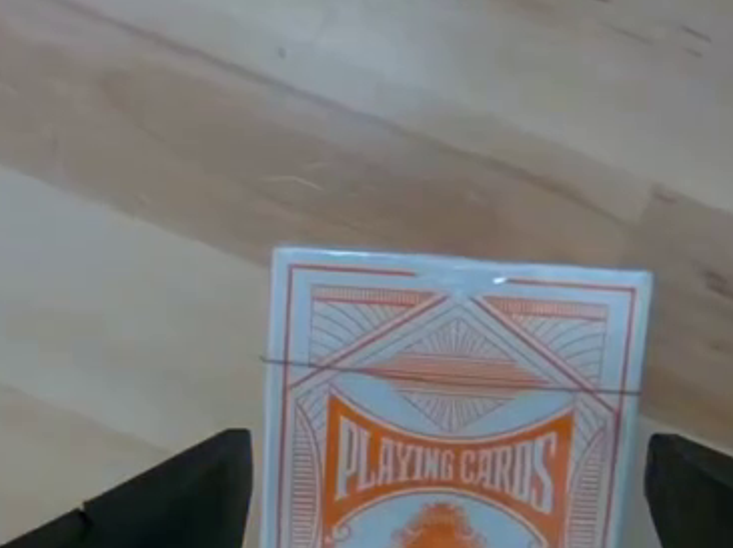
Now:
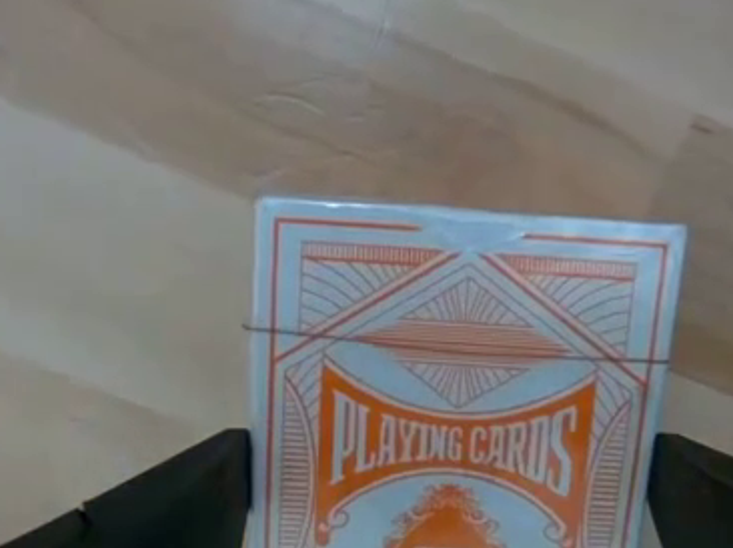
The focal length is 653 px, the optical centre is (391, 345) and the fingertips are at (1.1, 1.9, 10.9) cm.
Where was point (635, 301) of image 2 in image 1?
[608, 338]
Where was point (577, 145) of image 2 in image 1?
[552, 213]
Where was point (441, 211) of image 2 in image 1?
[434, 258]
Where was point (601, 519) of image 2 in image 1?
[581, 536]
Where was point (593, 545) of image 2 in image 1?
out of view
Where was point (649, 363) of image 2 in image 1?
[621, 394]
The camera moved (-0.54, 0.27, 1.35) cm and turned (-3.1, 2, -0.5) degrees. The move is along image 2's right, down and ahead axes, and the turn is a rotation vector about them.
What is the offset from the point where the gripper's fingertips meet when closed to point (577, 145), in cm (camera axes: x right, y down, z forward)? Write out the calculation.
Match in image 1: (552, 213)
Lens distortion: small
With the camera's turn undone = (552, 213) rotated by (3.1, -2, 0.5) degrees = (531, 178)
Shift in x = 531 − 577 = -46 px
Pixels from centre = 531 − 391 = 140 px
Depth = (focal length × move right − pixels from centre × move ahead) ÷ shift = (653 × (-0.54) − 140 × 1.35) ÷ (-46) = (-352.62 − 189) ÷ (-46) = -541.62 ÷ (-46) = 11.8 cm
Right of the camera = (x − centre x) × depth ÷ focal length = (577 − 391) × 11.8 ÷ 653 = 3.4 cm
Down from the camera = (y − centre y) × depth ÷ focal length = (145 − 345) × 11.8 ÷ 653 = -3.6 cm
Offset = (right, down, depth) − fingertips = (3.4, -3.6, 11.8) − (1.1, 1.9, 10.9) = (2.3, -5.5, 0.9) cm
Would the fingertips close on that exact spot? no
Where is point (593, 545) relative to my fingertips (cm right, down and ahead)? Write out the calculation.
Match in image 1: out of view, so can't triangulate
Depth ≈ 11.0 cm
Right of the camera = (x − centre x) × depth ÷ focal length = (593 − 391) × 11.0 ÷ 653 = 3.4 cm
Down from the camera = (y − centre y) × depth ÷ focal length = (545 − 345) × 11.0 ÷ 653 = 3.4 cm
Offset = (right, down, depth) − fingertips = (3.4, 3.4, 11.0) − (1.1, 1.9, 10.9) = (2.3, 1.5, 0.1) cm
Would the fingertips close on that exact spot? maybe
